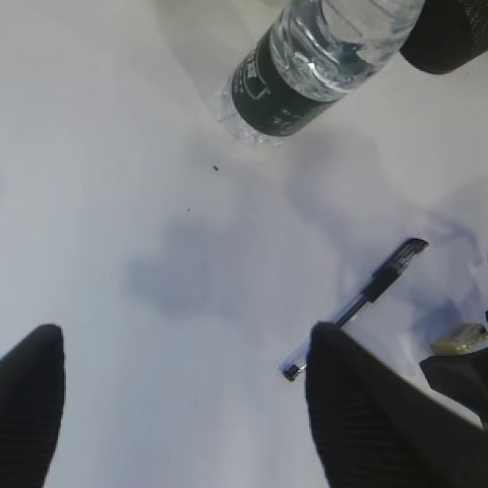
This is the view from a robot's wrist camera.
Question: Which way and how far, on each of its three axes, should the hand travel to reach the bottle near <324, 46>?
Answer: Right by 6.9 cm, then up by 6.7 cm, then forward by 16.0 cm

